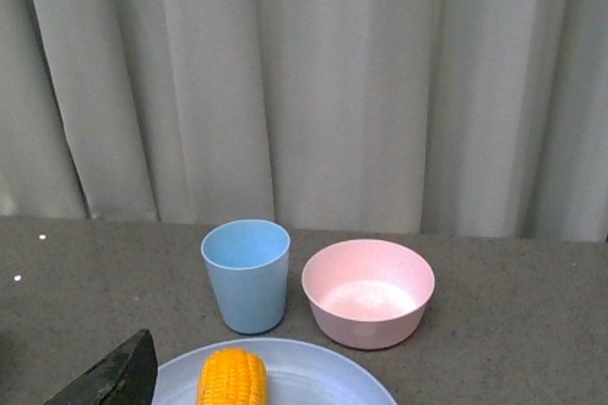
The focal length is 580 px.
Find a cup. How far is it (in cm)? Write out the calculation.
Location: (245, 274)
Edges: (209, 276), (287, 276)
Size in pixels = 287 - 209 = 78 px
Actual size: about 6.7 cm
Depth = focal length * actual size / size in pixels = 580 * 6.7 / 78 = 49.8 cm
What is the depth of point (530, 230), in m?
0.703
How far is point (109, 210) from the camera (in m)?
0.693
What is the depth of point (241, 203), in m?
0.669
